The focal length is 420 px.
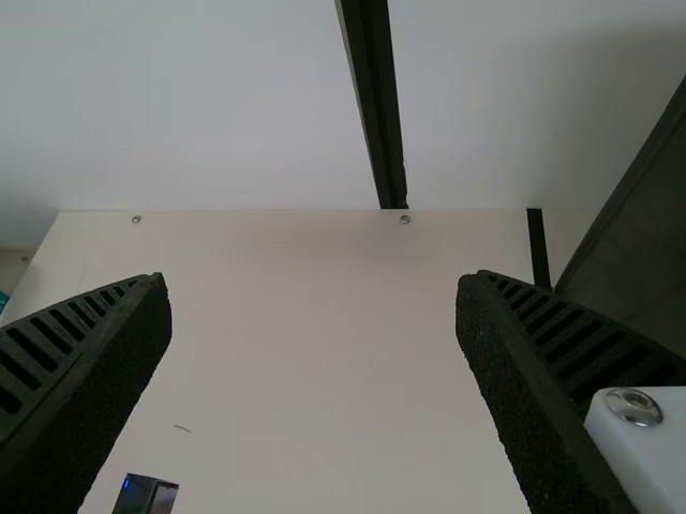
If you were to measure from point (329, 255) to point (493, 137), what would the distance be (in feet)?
0.833

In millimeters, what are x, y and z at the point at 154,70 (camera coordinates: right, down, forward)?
(-201, -199, 445)

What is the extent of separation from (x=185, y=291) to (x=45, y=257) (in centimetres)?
28.0

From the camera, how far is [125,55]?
1.419ft

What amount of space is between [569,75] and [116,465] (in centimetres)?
63.6

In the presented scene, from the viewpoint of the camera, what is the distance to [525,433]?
0.070 m

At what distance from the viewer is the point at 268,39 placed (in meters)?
0.396

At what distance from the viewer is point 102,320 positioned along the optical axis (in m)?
0.088

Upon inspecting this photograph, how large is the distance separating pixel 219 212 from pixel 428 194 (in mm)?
322

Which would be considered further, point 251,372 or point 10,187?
point 10,187

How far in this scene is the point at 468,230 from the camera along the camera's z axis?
55.7 cm

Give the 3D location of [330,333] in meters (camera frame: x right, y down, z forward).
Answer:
(-0.016, 0.095, 0.520)

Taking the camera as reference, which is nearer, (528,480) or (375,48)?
(528,480)

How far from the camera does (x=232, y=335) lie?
544mm

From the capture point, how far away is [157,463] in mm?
478

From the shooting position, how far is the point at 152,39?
1.352ft

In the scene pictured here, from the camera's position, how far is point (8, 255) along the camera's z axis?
73.2cm

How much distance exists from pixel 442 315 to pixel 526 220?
0.175 meters

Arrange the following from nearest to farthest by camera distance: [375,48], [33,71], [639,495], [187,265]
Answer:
[639,495] → [375,48] → [33,71] → [187,265]

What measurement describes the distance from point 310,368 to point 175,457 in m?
0.183

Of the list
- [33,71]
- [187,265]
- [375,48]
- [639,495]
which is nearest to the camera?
[639,495]

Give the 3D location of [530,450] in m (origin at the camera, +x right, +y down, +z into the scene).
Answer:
(0.031, 0.032, 0.069)
